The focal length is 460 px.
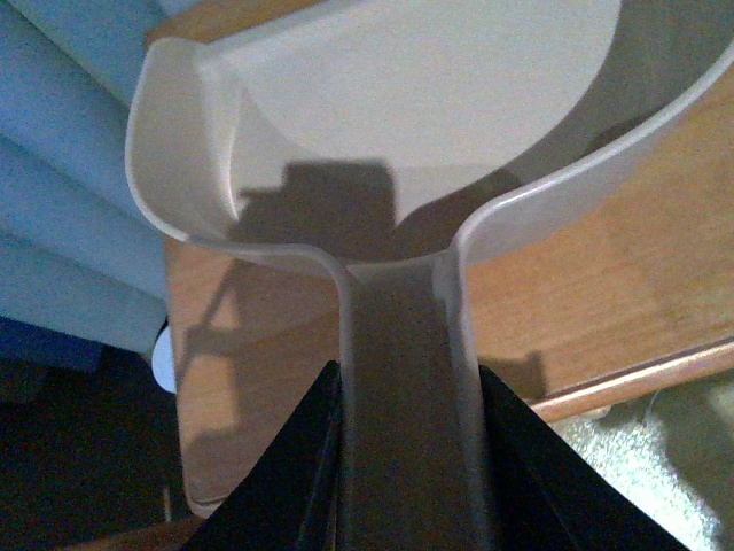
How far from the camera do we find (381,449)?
0.087m

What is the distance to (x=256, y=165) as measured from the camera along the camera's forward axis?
0.726 feet

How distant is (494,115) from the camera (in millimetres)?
190

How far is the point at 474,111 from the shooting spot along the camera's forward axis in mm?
194

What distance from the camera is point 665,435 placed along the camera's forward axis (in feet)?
1.966

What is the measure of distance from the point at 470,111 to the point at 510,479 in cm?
15.9

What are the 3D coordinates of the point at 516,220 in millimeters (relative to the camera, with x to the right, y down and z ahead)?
(34, -14, 104)

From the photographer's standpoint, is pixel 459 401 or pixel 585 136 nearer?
pixel 459 401

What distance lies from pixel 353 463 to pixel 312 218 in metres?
0.138

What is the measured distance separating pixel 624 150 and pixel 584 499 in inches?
2.63

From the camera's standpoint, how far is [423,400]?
3.63 inches

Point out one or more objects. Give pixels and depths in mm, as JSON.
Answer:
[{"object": "dustpan", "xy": [412, 103], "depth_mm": 205}]

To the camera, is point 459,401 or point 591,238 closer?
point 459,401

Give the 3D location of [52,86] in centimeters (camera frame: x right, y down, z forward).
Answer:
(-25.9, -16.1, 37.3)

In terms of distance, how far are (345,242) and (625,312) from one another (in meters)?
0.129

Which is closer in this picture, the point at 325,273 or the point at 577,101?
the point at 325,273

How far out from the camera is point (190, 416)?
0.261 metres

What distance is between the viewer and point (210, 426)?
0.254 metres
